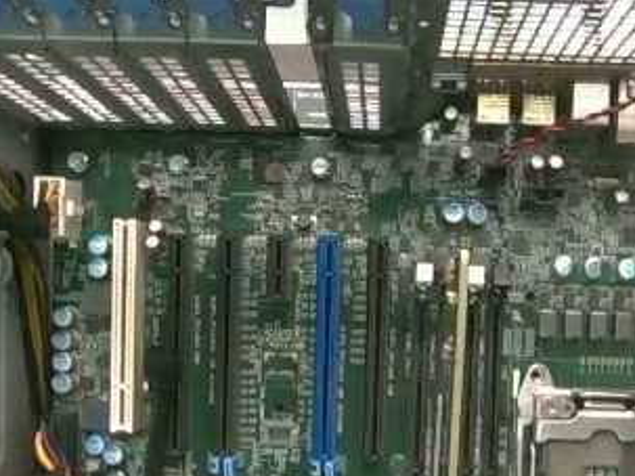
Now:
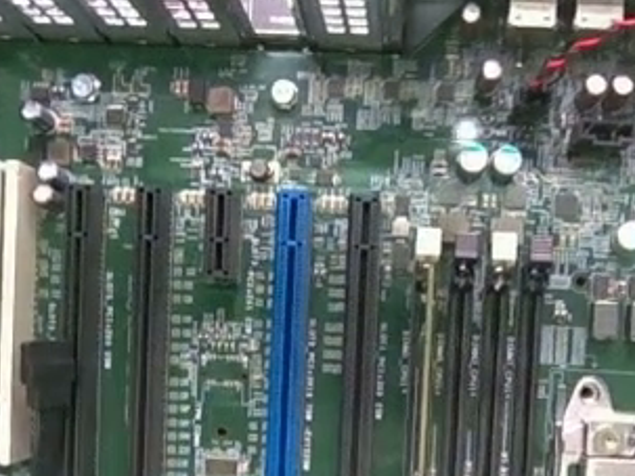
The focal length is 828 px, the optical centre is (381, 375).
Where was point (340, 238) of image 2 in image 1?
[361, 268]
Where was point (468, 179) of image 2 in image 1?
[450, 226]
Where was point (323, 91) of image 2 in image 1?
[348, 165]
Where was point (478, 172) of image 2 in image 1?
[457, 222]
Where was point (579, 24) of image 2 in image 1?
[525, 121]
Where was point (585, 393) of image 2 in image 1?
[534, 374]
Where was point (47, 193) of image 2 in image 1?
[155, 241]
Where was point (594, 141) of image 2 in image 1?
[537, 201]
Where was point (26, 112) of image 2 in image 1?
[138, 183]
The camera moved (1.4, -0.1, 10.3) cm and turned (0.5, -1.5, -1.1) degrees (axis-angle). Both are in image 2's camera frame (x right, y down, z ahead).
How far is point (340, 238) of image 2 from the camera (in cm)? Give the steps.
In image 1: (361, 268)
Lens distortion: small
Without the rotation = (361, 268) rotated by (-0.5, 1.5, 1.1) degrees = (385, 275)
Disparity in x = 385 - 340 = 45 px
Pixels from centre = 385 - 381 = 4 px
Depth = (focal length · move right - pixels from centre · move ahead) / disparity = (828 · 1.4 - 4 · 10.3) / 45 = (1159.2 - 41.2) / 45 = 1118 / 45 = 24.8 cm
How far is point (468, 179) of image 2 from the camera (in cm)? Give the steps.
In image 1: (450, 226)
Lens distortion: small
Without the rotation = (450, 226) rotated by (-0.5, 1.5, 1.1) degrees = (475, 235)
Disparity in y = 235 - 179 = 56 px
Pixels from centre = 235 - 375 = -140 px
Depth = (focal length · move down - pixels from centre · move ahead) / disparity = (828 · (-0.1) - (-140) · 10.3) / 56 = (-82.8 - (-1442)) / 56 = 1359.2 / 56 = 24.3 cm
